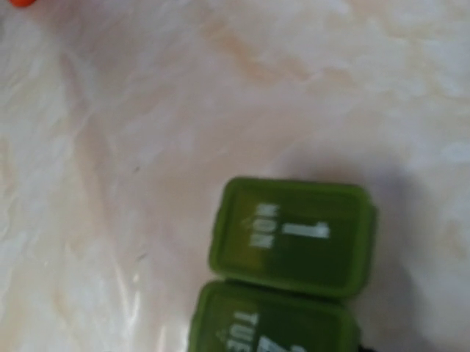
Input: will need to grip the green pill box at [297, 236], how wide is it
(Unit: mm) Say it as you would aloud.
Output: twenty-eight millimetres
